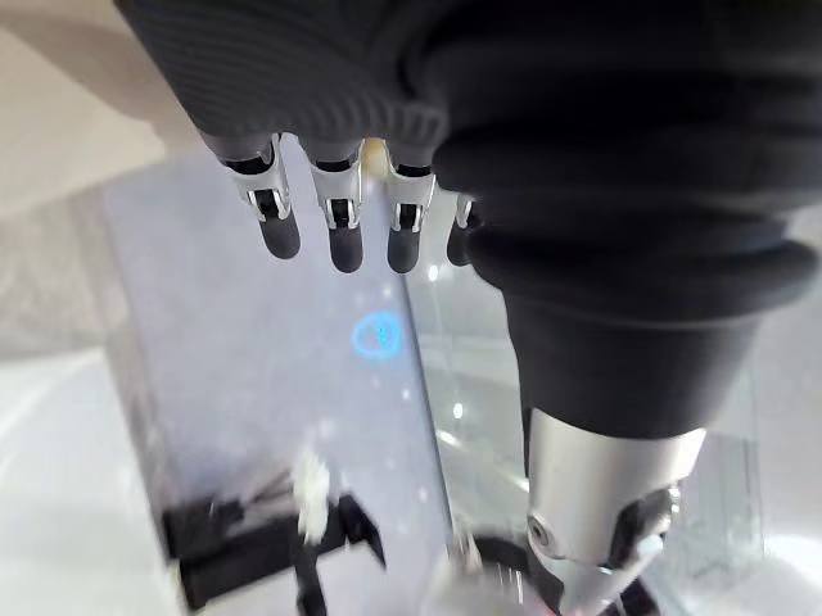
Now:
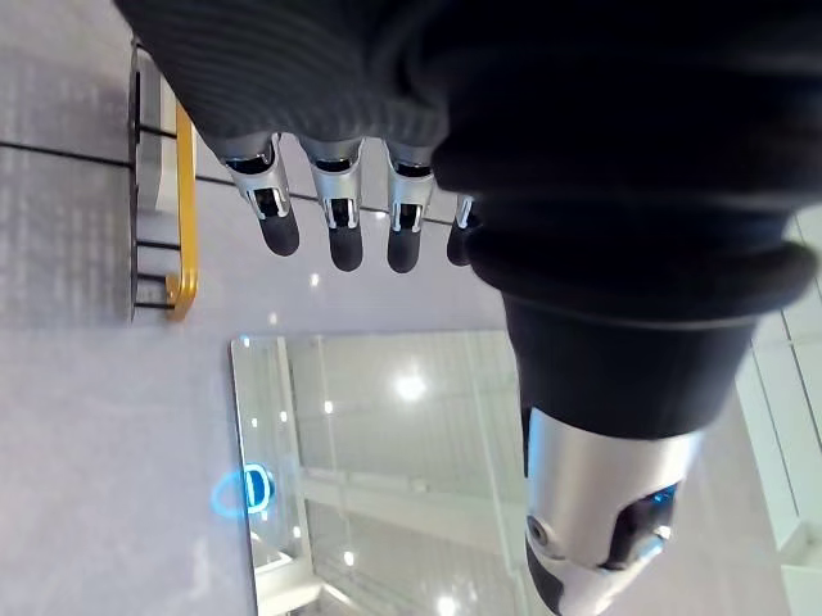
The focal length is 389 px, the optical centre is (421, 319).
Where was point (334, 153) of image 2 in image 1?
on the gripper
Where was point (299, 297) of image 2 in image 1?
hidden
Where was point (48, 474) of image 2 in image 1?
hidden
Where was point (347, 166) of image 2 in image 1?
on the gripper
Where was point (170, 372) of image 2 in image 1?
hidden
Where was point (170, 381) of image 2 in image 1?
hidden
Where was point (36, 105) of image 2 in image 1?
out of view
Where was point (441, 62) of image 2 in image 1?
on the gripper
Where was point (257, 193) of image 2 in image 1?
on the gripper
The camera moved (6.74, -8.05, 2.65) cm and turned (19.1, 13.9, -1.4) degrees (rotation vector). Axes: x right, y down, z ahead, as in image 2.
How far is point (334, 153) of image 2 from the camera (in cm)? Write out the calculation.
Same point in image 1: it moves with the camera, so can't triangulate
Depth by eye ≈ 13.0 cm
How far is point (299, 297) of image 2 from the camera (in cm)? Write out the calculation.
Same point in image 1: hidden, so can't triangulate
Depth by eye ≈ 50.2 cm
